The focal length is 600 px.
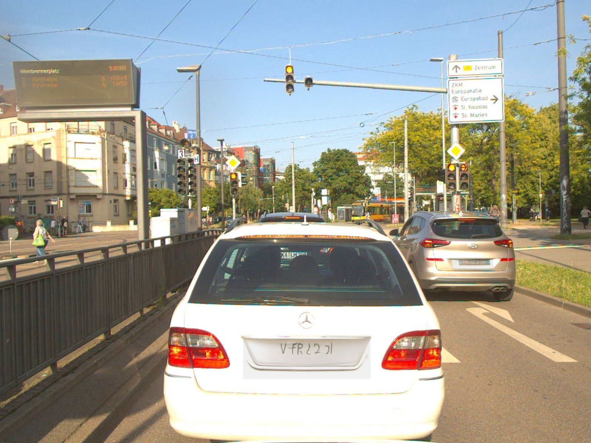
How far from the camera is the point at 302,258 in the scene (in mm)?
3516

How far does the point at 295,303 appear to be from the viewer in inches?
133

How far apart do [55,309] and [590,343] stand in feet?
20.3

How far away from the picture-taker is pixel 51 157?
7468 centimetres

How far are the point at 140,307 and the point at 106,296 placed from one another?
1307 mm

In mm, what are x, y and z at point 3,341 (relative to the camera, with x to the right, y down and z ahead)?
(-1988, 782, 4114)

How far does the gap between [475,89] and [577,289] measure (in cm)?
943

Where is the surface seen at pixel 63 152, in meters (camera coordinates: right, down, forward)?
(-28.50, -8.11, 73.75)

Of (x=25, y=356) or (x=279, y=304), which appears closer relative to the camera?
(x=279, y=304)

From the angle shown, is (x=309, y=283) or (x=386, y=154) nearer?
(x=309, y=283)

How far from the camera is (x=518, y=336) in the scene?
778 cm

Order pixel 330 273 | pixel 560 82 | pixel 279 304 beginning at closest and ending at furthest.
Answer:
pixel 279 304 < pixel 330 273 < pixel 560 82

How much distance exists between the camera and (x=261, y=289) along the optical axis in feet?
11.1

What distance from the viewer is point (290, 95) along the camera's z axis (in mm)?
19031

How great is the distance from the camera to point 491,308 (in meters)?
10.1

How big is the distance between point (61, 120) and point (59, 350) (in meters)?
4.37

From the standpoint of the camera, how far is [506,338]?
767 centimetres

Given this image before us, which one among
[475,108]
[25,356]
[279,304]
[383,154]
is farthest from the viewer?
[383,154]

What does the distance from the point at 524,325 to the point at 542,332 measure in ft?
1.73

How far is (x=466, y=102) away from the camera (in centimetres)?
1890

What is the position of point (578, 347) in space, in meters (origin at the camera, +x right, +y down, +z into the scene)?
(3.43, 1.45, 7.15)

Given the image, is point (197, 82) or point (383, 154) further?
point (383, 154)

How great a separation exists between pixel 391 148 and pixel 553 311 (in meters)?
60.5
